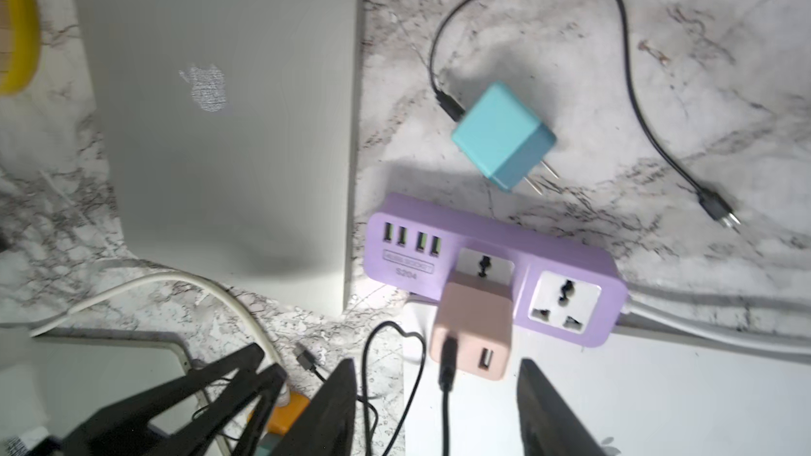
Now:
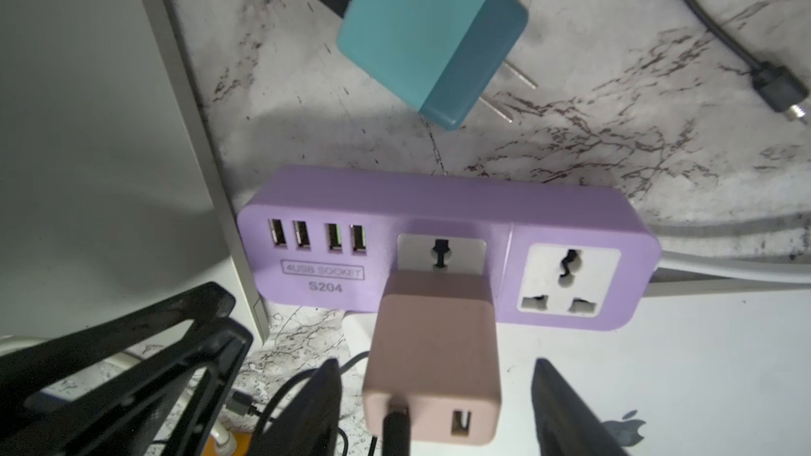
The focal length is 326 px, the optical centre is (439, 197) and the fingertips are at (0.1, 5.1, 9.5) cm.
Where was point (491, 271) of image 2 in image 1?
[514, 284]
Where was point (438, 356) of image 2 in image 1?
[477, 318]
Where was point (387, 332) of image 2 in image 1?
[448, 301]
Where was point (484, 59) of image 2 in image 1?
[529, 159]
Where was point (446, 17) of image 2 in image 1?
[512, 135]
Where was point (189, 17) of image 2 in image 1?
[366, 102]
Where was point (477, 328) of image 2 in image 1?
[502, 311]
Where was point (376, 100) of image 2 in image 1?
[460, 165]
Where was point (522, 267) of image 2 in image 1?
[534, 286]
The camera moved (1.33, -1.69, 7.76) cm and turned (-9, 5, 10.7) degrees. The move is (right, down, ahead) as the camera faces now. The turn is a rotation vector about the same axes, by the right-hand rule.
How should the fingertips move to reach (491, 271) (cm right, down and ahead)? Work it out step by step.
Match in image 1: (514, 284)
Lens distortion: small, but non-square pixels can throw off triangulation
Depth ≈ 12.5 cm
Right of the camera = (x - centre x) · depth / focal length = (491 - 439) · 12.5 / 326 = 2.0 cm
Down from the camera = (y - centre y) · depth / focal length = (271 - 197) · 12.5 / 326 = 2.8 cm
From the fingertips = (right, down, depth) - fingertips = (2.0, 2.8, 12.5) - (0.1, 5.1, 9.5) = (1.9, -2.3, 3.0) cm
Is that point where the fingertips would close? no
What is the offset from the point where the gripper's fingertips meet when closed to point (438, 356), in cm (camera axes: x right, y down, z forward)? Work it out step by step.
Match in image 1: (477, 318)
Lens distortion: small
With the camera's turn undone = (477, 318) rotated by (9, -5, -10.7) degrees = (464, 256)
Shift in y = 256 - 356 = -100 px
Pixels from centre = 256 - 197 = 59 px
Depth = (focal length · move down - pixels from centre · move ahead) / shift = (326 · (-1.69) - 59 · 7.76) / (-100) = (-550.94 - 457.84) / (-100) = -1008.78 / (-100) = 10.1 cm
Right of the camera ≈ 0.0 cm
Down from the camera ≈ 4.6 cm
From the fingertips = (right, down, depth) - fingertips = (0.0, 4.6, 10.1) - (0.1, 5.1, 9.5) = (-0.1, -0.5, 0.6) cm
Is that point where the fingertips would close? maybe
